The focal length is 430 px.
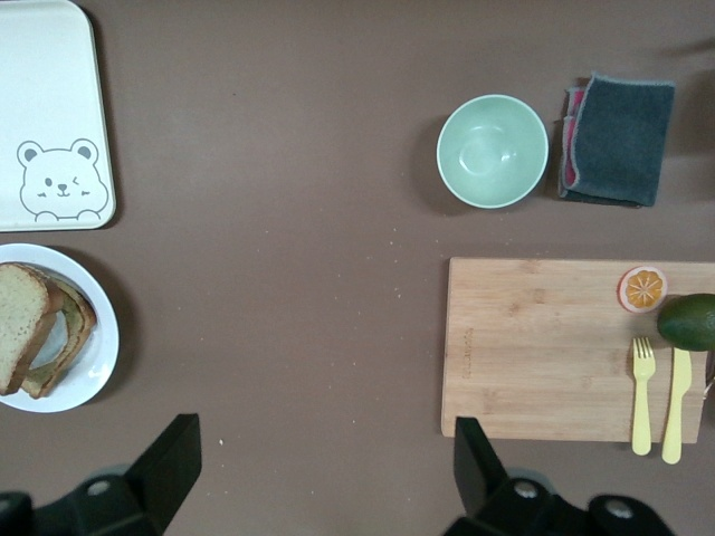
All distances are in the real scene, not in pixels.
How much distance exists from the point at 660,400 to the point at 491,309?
253mm

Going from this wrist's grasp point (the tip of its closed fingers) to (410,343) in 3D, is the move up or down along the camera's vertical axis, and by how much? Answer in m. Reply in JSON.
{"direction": "down", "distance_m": 0.036}

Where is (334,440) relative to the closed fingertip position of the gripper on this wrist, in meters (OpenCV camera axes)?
(-0.025, 0.176, 0.430)

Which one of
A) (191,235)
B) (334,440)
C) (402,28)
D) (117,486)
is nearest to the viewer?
(117,486)

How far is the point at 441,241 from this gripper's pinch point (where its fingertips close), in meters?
0.404

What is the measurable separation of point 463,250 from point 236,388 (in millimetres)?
353

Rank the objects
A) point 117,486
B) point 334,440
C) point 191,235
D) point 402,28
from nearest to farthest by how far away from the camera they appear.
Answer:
point 117,486, point 402,28, point 191,235, point 334,440

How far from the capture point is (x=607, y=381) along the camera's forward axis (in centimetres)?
54.9

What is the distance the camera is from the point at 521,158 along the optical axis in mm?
493

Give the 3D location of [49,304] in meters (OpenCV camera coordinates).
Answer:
(-0.375, 0.042, 0.517)

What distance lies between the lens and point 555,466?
582mm

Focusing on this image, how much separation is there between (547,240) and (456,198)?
4.96 inches

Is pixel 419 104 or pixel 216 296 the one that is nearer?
pixel 419 104

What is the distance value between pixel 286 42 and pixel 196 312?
35.5 cm

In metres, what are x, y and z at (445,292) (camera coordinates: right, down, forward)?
(0.108, 0.028, 0.551)

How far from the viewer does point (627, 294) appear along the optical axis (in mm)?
525

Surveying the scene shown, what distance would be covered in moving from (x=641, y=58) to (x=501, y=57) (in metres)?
0.161

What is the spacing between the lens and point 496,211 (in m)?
0.531

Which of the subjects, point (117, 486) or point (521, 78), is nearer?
point (117, 486)

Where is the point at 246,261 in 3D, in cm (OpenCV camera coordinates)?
(-14.6, -1.0, 55.5)

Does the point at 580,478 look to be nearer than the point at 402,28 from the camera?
No

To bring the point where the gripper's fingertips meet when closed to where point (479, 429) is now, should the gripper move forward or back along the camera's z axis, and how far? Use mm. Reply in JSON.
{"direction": "back", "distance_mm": 30}

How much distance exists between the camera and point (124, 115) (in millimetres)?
530

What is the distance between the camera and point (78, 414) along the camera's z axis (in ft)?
1.989

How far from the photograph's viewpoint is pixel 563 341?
0.541 meters

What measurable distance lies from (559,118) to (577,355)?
0.292m

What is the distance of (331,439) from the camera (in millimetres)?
594
